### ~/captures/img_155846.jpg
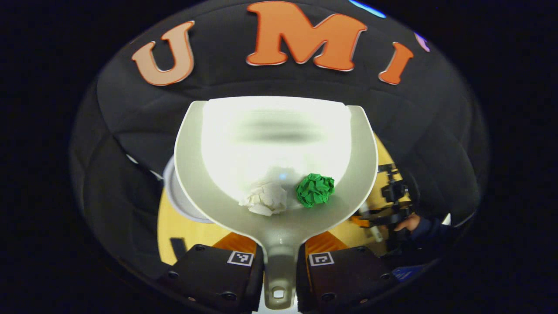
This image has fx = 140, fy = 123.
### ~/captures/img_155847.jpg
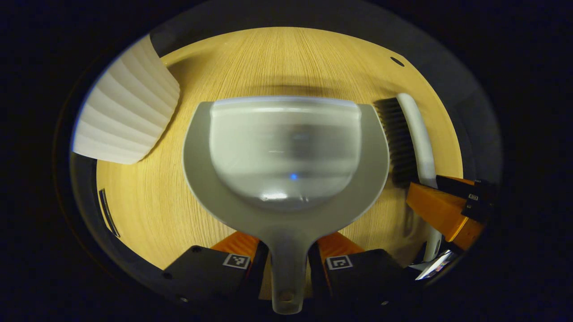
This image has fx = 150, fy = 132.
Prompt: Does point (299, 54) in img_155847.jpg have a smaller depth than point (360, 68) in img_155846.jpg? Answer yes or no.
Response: Yes.

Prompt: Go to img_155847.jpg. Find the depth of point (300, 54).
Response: ~24.6 cm.

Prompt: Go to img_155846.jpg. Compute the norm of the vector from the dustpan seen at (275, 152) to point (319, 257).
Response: ~12.3 cm.

